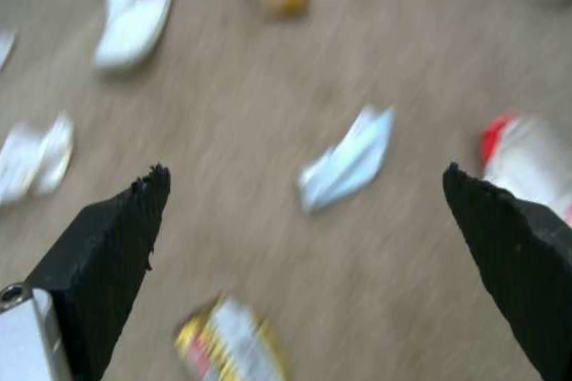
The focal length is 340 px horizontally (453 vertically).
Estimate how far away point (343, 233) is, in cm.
39.3
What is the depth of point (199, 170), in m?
0.425
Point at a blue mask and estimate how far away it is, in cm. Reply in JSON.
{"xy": [346, 160], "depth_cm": 41.4}
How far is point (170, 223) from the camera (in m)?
0.391
